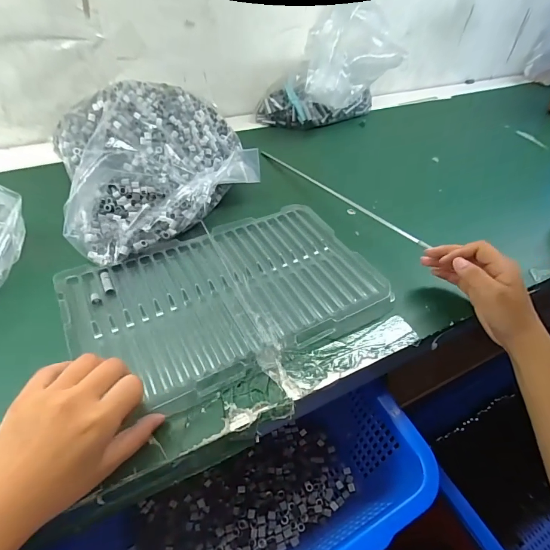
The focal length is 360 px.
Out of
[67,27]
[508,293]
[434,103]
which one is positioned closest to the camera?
[508,293]

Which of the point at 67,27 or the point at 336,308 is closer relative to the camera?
the point at 336,308

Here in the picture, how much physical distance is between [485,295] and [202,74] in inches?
23.12

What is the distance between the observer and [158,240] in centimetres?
43.2

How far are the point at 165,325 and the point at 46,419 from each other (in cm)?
14.1

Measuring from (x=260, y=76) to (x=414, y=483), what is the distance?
71.3cm

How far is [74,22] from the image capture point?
54.7 centimetres

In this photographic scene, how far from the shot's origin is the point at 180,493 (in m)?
0.41

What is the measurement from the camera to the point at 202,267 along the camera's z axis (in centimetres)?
40.8

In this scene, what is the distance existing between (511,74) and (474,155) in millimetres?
452

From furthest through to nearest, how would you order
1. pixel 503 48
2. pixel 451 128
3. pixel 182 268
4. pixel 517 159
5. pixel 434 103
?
pixel 503 48
pixel 434 103
pixel 451 128
pixel 517 159
pixel 182 268

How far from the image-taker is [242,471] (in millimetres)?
426

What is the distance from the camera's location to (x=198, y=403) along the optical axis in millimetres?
302

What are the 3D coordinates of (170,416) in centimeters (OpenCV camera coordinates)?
(-8.6, 11.9, 29.5)

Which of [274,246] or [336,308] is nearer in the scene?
[336,308]

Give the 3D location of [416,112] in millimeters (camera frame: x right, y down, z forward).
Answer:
(310, -352, 777)

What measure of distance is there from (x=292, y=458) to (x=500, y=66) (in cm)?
107.0

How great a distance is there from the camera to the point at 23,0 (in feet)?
1.70

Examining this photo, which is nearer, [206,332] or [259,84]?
[206,332]

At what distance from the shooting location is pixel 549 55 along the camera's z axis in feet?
2.81

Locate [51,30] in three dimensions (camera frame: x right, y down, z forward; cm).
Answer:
(-31.2, -34.0, 54.3)

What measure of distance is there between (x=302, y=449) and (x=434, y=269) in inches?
11.11

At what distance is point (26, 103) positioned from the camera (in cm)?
58.2
